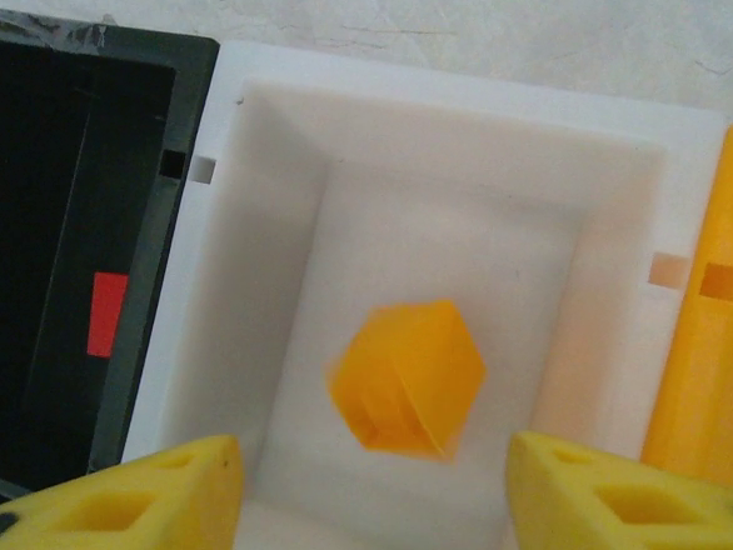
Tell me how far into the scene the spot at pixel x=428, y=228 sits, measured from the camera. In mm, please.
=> 191 mm
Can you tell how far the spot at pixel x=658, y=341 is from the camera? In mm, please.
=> 103 mm
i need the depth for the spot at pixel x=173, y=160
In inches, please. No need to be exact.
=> 5 in
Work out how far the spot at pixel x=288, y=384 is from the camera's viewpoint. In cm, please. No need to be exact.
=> 20 cm
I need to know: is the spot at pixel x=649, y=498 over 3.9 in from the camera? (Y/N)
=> N
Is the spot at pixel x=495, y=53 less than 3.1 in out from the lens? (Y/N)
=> N
